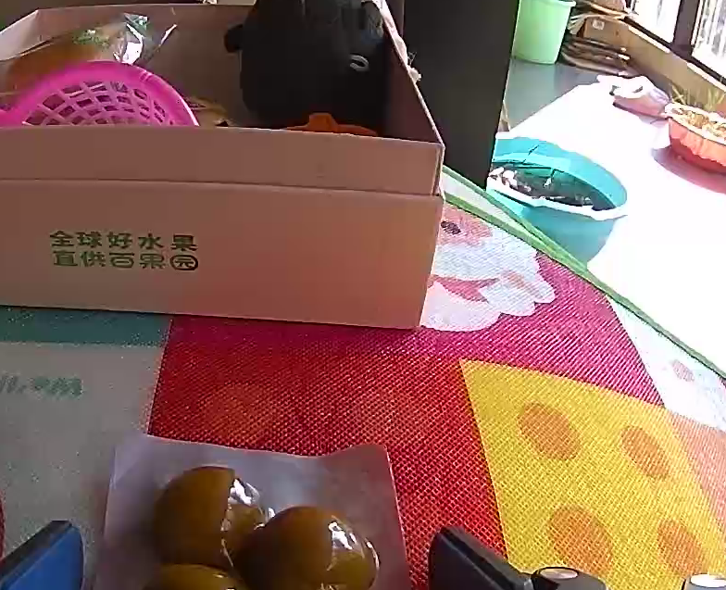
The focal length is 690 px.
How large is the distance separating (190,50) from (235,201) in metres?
0.194

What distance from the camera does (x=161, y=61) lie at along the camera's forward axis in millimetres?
360

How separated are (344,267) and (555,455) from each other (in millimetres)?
89

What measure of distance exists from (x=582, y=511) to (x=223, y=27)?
299 mm

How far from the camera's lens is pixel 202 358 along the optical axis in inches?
8.30

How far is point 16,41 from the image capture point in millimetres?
314

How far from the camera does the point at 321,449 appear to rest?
7.30 inches

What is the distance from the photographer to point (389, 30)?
32.1cm

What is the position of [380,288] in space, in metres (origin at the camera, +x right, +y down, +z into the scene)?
(0.006, -0.002, 0.226)

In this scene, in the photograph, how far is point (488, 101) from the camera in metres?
1.107

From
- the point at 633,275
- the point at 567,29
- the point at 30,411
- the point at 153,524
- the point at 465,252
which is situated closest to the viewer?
the point at 153,524

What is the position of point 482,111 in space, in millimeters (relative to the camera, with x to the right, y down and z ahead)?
(205, -306, 1117)

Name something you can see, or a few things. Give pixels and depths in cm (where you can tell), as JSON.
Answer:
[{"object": "black plush", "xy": [312, 49], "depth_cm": 30.0}, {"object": "clear sealed packet", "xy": [251, 582]}, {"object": "pink net scoop", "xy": [57, 95]}, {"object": "open pink box", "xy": [150, 230], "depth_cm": 20.8}, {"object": "wrapped bun", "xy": [67, 49]}]

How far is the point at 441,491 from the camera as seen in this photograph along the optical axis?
179 mm

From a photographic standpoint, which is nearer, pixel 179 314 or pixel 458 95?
pixel 179 314

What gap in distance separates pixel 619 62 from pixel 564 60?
0.904 ft

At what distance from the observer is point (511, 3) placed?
101.9 cm

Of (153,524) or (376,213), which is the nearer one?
(153,524)
